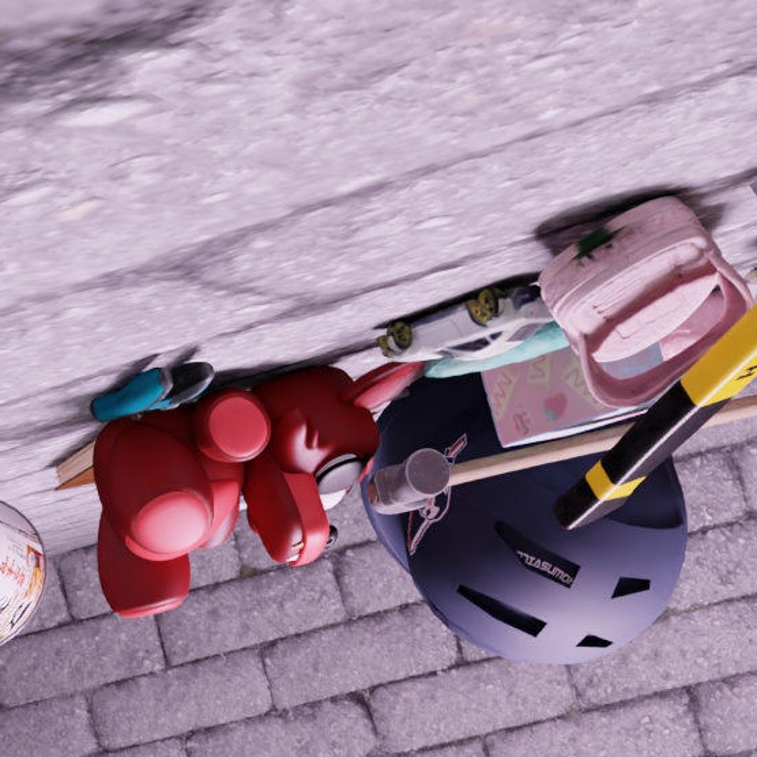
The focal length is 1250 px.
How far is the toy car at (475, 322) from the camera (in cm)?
67.3
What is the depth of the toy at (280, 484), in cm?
75.5
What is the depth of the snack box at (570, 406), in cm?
85.5
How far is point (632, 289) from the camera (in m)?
0.582
